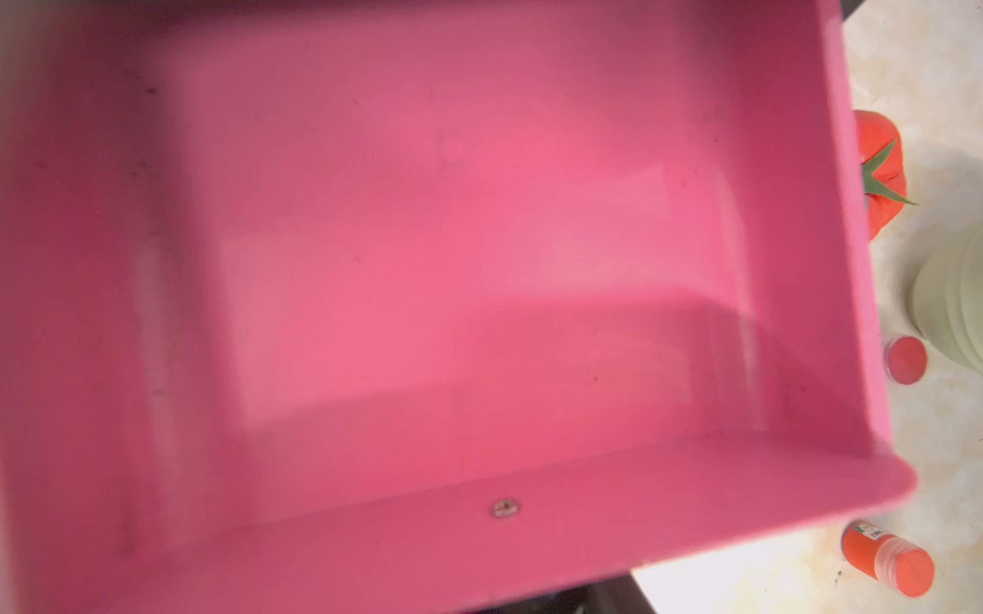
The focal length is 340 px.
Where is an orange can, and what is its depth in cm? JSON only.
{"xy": [878, 553], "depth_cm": 23.2}
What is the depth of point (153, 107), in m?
0.075
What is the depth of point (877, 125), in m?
0.188
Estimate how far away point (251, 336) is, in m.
0.080
